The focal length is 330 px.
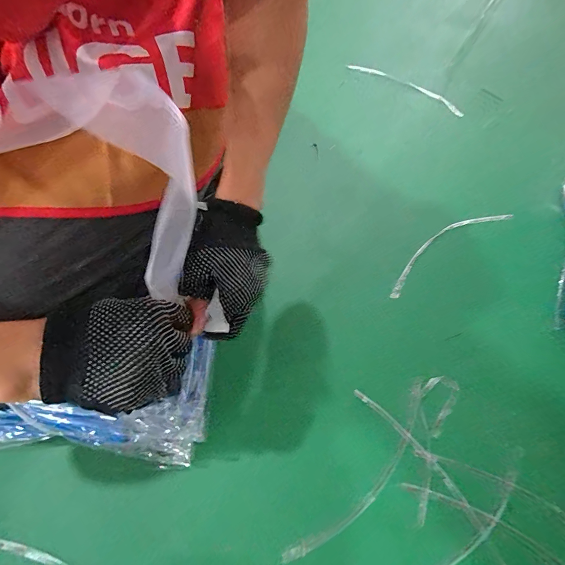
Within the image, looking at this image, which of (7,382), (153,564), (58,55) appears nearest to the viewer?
(7,382)

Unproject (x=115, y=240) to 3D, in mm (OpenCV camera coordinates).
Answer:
(-140, -35, 277)

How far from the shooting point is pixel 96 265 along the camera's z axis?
27.3 centimetres

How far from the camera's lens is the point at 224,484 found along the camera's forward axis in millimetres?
423

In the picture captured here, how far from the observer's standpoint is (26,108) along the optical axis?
10.07 inches

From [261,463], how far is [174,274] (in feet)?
0.967

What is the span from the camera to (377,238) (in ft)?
2.086

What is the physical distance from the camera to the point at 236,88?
296 millimetres

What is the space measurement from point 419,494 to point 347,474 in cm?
8.8

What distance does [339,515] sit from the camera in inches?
15.68

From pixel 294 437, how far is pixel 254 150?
36.3 centimetres

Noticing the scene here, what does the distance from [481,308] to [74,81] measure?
2.066ft

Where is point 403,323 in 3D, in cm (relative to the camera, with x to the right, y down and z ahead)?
(20.4, 7.0, 55.8)

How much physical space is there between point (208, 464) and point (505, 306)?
524mm

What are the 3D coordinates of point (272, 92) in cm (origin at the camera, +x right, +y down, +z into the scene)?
(-0.8, -16.2, 28.3)

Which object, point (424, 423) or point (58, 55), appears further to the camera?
point (424, 423)

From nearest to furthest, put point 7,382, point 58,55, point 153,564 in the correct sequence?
point 7,382 → point 58,55 → point 153,564

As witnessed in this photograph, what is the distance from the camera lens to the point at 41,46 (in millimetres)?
237

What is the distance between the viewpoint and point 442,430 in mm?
437

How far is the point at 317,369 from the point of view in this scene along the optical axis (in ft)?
1.559

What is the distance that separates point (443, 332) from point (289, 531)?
373 millimetres

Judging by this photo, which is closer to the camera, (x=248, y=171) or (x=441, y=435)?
(x=248, y=171)

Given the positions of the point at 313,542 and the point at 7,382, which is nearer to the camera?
the point at 7,382
